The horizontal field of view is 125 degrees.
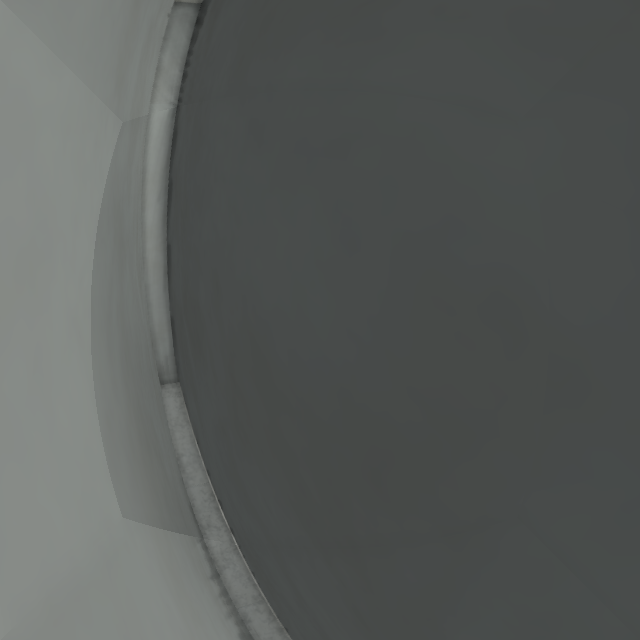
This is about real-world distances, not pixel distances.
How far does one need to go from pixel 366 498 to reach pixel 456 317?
14.1 centimetres

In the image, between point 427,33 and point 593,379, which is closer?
point 593,379

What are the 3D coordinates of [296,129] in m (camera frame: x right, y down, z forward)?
(-0.018, -0.144, 0.188)

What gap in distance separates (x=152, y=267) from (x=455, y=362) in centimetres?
191.5

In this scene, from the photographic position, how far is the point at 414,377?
0.425 ft

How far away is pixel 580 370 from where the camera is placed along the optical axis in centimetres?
6.6

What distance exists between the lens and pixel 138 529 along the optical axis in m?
0.155

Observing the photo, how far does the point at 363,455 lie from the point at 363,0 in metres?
0.294

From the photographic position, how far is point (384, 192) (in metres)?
0.129

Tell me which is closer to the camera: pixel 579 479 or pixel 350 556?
pixel 579 479

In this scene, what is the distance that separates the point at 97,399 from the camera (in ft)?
0.548

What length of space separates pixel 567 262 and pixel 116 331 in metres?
0.424

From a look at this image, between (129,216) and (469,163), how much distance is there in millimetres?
775

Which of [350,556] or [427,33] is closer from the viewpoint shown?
[427,33]

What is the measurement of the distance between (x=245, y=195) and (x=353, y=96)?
18.7 centimetres

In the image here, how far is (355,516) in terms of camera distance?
18.6cm

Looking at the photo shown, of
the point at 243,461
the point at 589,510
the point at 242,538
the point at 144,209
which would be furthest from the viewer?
the point at 144,209

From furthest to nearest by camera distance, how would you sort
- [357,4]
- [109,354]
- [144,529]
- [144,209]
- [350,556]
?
[144,209], [109,354], [350,556], [144,529], [357,4]

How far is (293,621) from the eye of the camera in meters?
0.539

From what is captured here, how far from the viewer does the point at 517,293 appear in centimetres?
8.4

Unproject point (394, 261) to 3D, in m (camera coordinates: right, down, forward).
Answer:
(0.035, -0.027, 0.132)

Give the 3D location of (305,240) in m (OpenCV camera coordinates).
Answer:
(-0.010, -0.055, 0.197)

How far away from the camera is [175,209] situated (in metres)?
1.005
